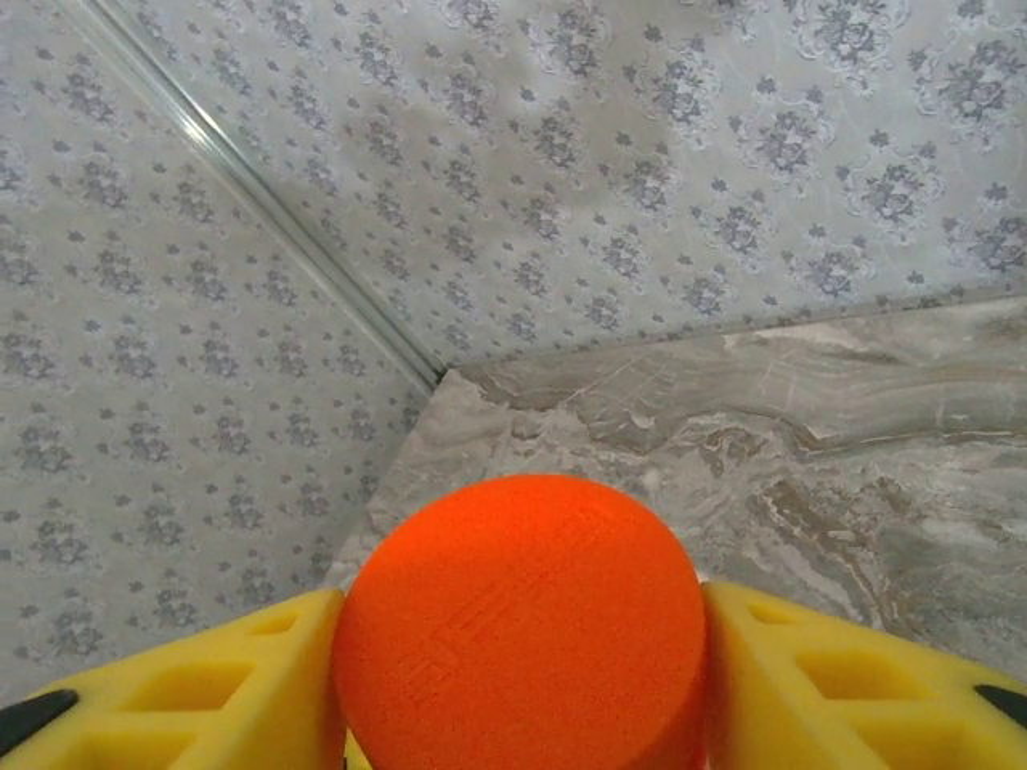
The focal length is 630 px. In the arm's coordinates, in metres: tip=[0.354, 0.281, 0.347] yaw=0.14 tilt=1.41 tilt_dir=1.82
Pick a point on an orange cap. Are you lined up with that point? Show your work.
Orange cap: pixel (522, 629)
Where the gripper would land if lowered vertically: (522, 622)
Offset right in the image ≈ 0.006 m
Offset up in the image ≈ -0.009 m
Image right, in the arm's axes = (cos(yaw), sin(yaw)) = (cos(0.14), sin(0.14)) = (0.990, 0.140)
Image up, in the arm's axes = (-sin(yaw), cos(yaw)) = (-0.140, 0.990)
Move = offset right × image right + offset up × image up = 0.006 × (0.990, 0.140) + (-0.009) × (-0.140, 0.990) = (0.007, -0.008) m
Target = tip + move = (0.354, 0.281) + (0.007, -0.008) = (0.361, 0.273) m
Distance to move = √(0.007² + (-0.008)²) = 0.011 m
Lined up (within 0.02 m)? 0.011 < 0.02, so yes
